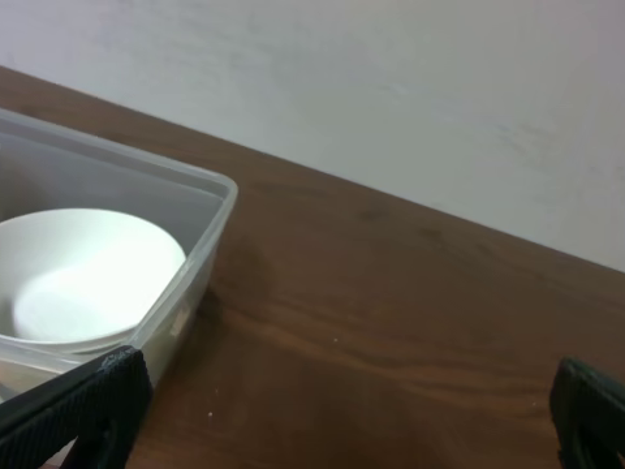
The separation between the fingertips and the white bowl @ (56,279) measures 0.240 m.
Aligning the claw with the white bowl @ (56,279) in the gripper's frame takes 0.178 m to the left and 0.062 m down.
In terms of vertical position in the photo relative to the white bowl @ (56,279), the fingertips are further down.
